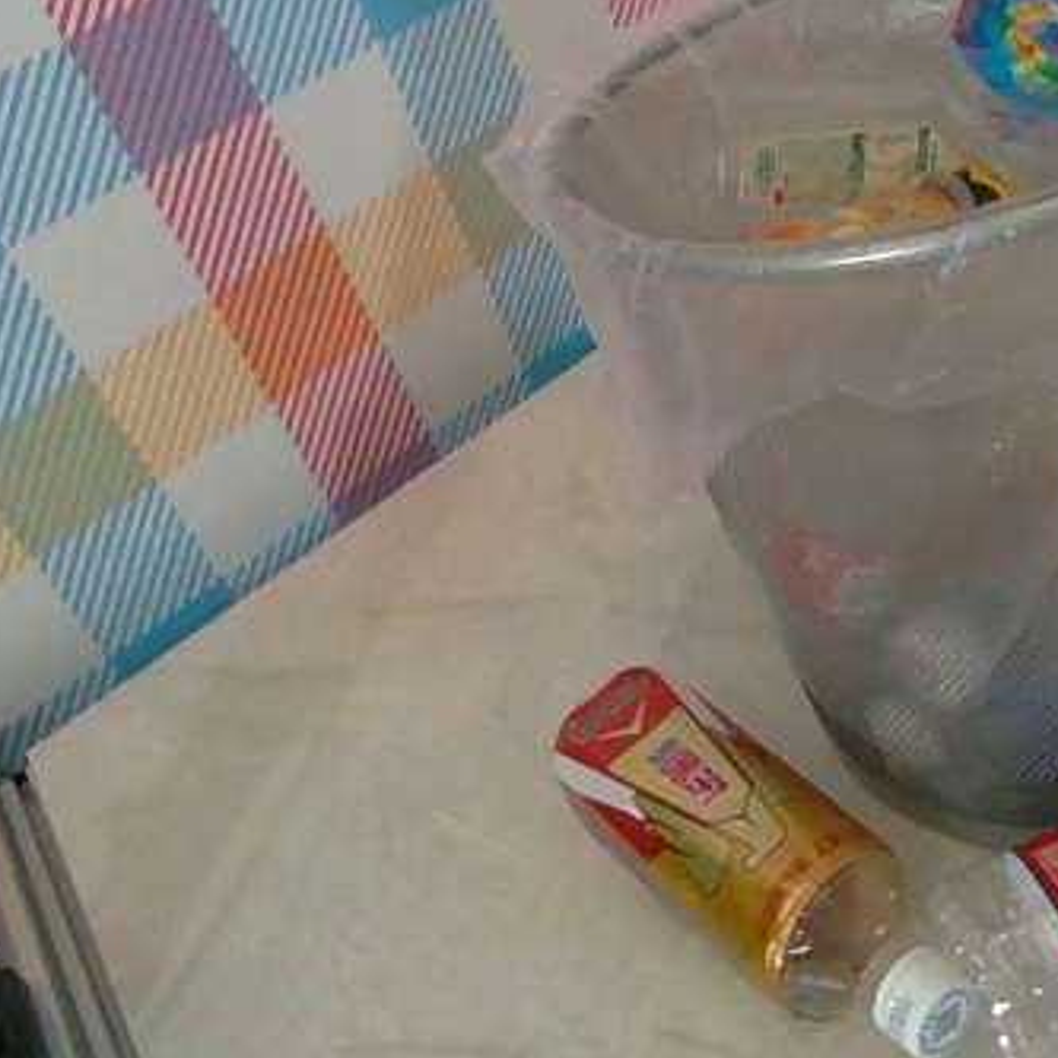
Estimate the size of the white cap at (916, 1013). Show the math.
Physical span ≈ 3.2 cm
Edge pixels: (893, 1041), (958, 963)
Span in pixels = √((958 − 893)² + (1041 − 963)²) = 102 px
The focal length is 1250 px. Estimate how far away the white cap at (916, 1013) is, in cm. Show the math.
Distance from the camera = focal length × physical span ÷ span in pixels = 1250 × 3.2 ÷ 102 = 39.2 cm
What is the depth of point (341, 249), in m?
0.827
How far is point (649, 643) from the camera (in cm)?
62.6
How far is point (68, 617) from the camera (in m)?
0.786
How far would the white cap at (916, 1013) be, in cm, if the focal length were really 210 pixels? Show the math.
Distance from the camera = focal length × physical span ÷ span in pixels = 210 × 3.2 ÷ 102 = 6.6 cm
